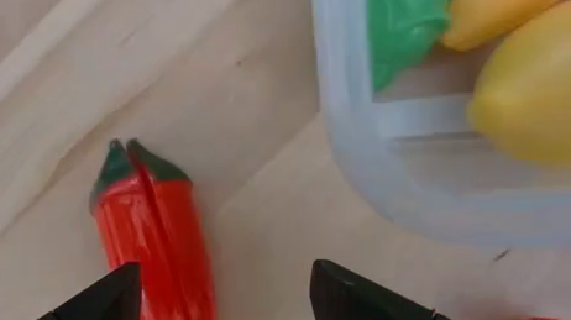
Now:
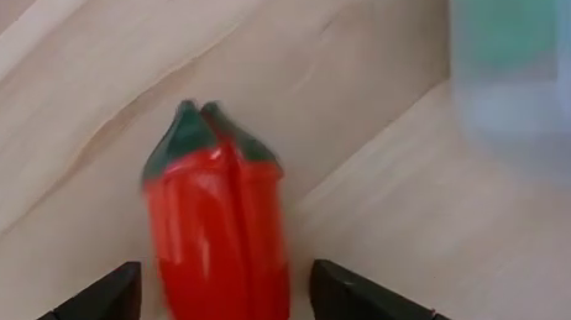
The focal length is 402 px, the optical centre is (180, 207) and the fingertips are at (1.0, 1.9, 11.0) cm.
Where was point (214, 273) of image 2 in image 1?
[145, 263]
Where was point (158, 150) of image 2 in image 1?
[98, 179]
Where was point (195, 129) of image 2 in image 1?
[120, 162]
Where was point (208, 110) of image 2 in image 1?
[129, 146]
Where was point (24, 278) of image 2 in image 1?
[13, 278]
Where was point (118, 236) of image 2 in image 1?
[82, 240]
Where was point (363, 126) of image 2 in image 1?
[267, 145]
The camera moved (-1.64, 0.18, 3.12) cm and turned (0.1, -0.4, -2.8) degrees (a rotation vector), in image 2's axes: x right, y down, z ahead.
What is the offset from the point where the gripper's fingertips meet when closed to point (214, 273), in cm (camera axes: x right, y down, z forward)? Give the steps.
Match in image 1: (145, 263)
Lens distortion: small
With the camera's turn undone = (145, 263) rotated by (-0.1, 0.4, 2.8) degrees = (145, 262)
Disparity in x = 145 - 214 = -69 px
Pixels from centre = 145 - 180 = -35 px
Depth = (focal length * move right - pixels from centre * move ahead) / disparity = (402 * (-1.64) - (-35) * 3.12) / (-69) = (-659.28 - (-109.2)) / (-69) = -550.08 / (-69) = 8.0 cm
Right of the camera = (x - centre x) * depth / focal length = (214 - 180) * 8.0 / 402 = 0.7 cm
Down from the camera = (y - centre y) * depth / focal length = (273 - 207) * 8.0 / 402 = 1.3 cm
From the fingertips = (right, down, depth) - fingertips = (0.7, 1.3, 8.0) - (1.0, 1.9, 11.0) = (-0.3, -0.6, -3.0) cm
Would closing now pinch that exact spot? maybe
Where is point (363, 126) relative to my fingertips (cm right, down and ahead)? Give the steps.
Match in image 1: (267, 145)
Lens distortion: small
With the camera's turn undone = (267, 145) rotated by (-0.1, 0.4, 2.8) degrees = (273, 150)
Disparity in x = 273 - 363 = -90 px
Pixels from centre = 273 - 180 = 93 px
Depth = (focal length * move right - pixels from centre * move ahead) / disparity = (402 * (-1.64) - 93 * 3.12) / (-90) = (-659.28 - 290.16) / (-90) = -949.44 / (-90) = 10.5 cm
Right of the camera = (x - centre x) * depth / focal length = (363 - 180) * 10.5 / 402 = 4.8 cm
Down from the camera = (y - centre y) * depth / focal length = (126 - 207) * 10.5 / 402 = -2.1 cm
From the fingertips = (right, down, depth) - fingertips = (4.8, -2.1, 10.5) - (1.0, 1.9, 11.0) = (3.8, -4.0, -0.5) cm
Would closing now pinch that exact spot? no
